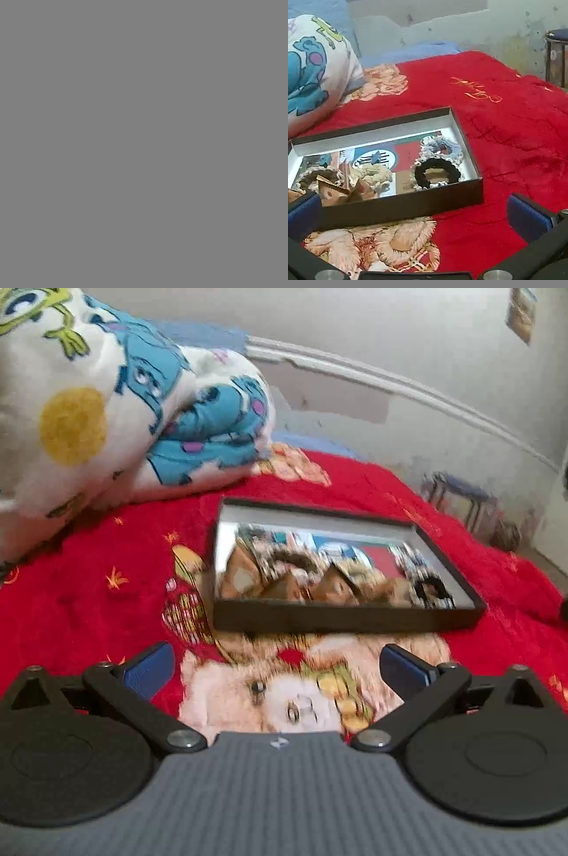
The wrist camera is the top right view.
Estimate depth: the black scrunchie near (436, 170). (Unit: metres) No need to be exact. 0.41 m
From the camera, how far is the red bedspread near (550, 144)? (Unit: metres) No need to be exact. 0.43 m
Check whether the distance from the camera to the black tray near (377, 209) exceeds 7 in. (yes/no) Yes
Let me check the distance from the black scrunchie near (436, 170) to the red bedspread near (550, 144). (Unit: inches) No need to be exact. 7 in
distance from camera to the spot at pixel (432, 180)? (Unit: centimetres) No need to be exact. 39 cm
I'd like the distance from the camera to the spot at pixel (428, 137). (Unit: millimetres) 506 mm
